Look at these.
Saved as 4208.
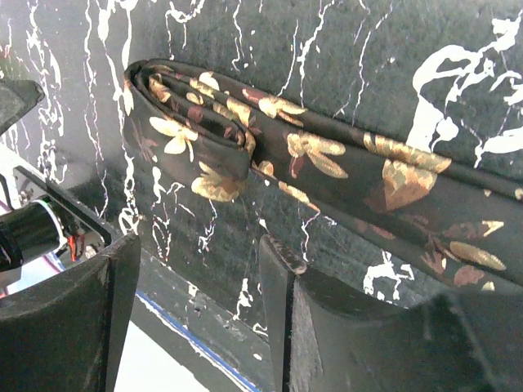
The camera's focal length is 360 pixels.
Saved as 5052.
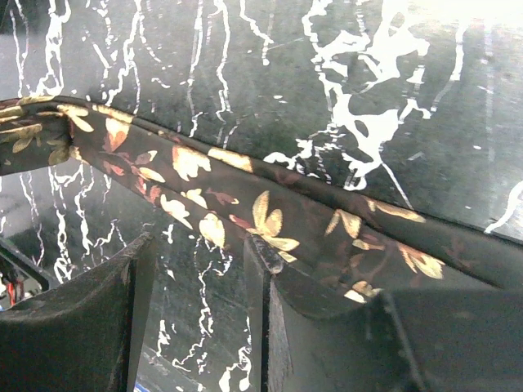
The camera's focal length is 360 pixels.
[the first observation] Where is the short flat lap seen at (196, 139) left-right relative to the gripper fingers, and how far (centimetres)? Left: 0.1 cm.
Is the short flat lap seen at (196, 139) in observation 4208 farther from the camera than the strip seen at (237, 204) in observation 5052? No.
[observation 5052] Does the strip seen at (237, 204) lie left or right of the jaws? Right.
